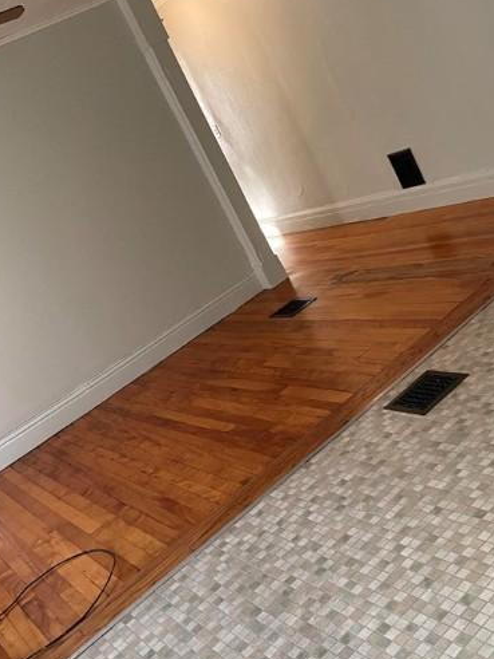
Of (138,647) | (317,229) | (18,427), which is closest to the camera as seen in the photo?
(138,647)

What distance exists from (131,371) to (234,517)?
7.66ft

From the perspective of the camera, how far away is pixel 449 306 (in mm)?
3332

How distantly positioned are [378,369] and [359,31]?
8.70ft

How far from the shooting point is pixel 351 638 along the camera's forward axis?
6.00ft

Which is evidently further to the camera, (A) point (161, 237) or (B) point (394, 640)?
(A) point (161, 237)

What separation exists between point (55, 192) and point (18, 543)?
2154mm

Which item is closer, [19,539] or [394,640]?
[394,640]

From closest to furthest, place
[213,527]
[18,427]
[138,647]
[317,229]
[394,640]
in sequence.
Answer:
1. [394,640]
2. [138,647]
3. [213,527]
4. [18,427]
5. [317,229]

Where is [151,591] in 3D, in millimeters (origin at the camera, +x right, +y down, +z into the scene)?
(-313, 862, 2473)

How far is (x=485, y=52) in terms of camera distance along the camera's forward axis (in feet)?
13.3

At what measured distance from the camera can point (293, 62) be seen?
5.43 meters

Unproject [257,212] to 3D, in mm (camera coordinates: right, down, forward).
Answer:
(105, -1142, 7138)

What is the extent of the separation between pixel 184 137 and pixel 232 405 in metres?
2.20

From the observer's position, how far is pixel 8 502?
391 cm

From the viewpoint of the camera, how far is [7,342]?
444 centimetres

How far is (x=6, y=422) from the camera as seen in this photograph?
4468 millimetres

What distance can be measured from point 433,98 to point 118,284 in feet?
7.60

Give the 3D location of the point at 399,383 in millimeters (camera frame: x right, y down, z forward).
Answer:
(599, 211, 2887)

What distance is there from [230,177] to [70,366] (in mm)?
1700

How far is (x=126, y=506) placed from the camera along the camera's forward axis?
3167 millimetres

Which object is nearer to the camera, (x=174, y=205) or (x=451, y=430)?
(x=451, y=430)

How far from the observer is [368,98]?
4.98 m
